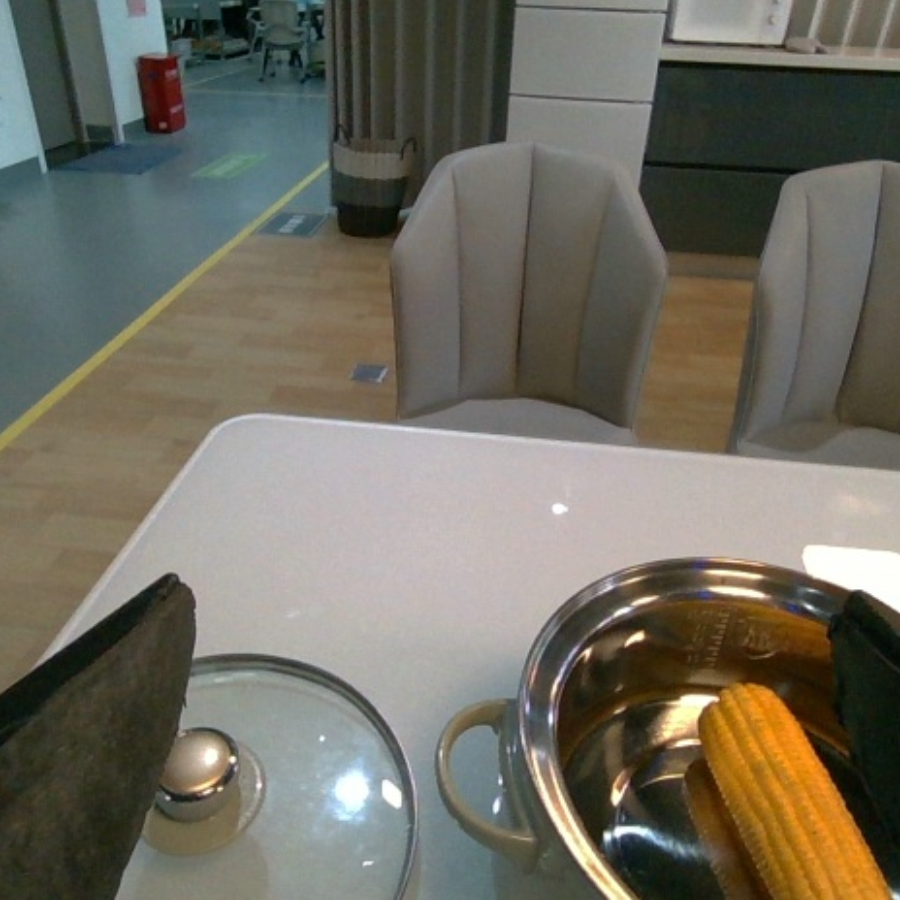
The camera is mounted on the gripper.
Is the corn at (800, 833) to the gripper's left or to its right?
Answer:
Right.
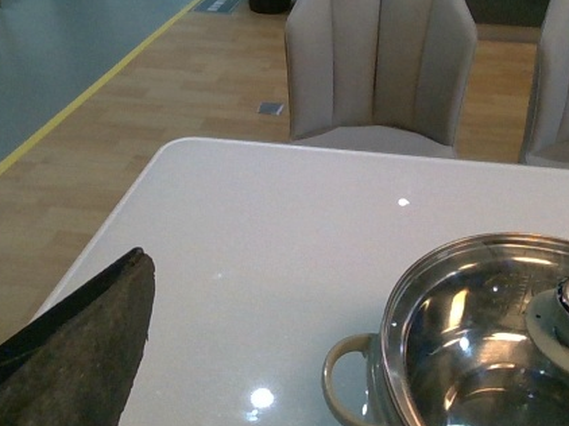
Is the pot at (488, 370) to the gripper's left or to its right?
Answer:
Right.
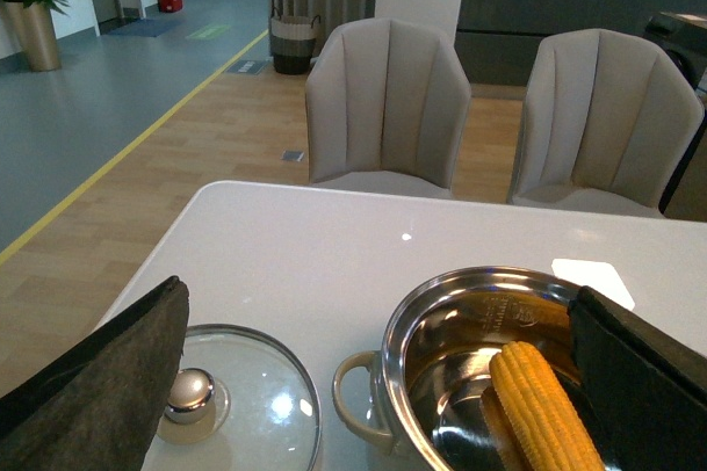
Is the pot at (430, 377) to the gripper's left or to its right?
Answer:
Right.
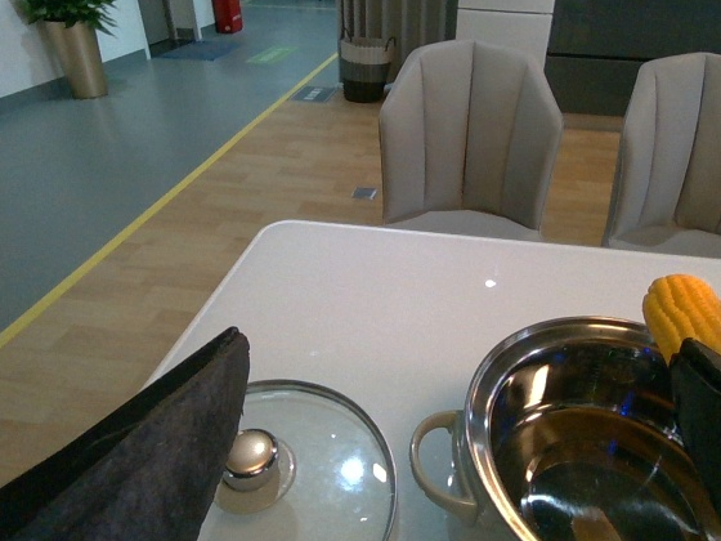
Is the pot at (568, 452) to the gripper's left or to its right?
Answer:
Right.
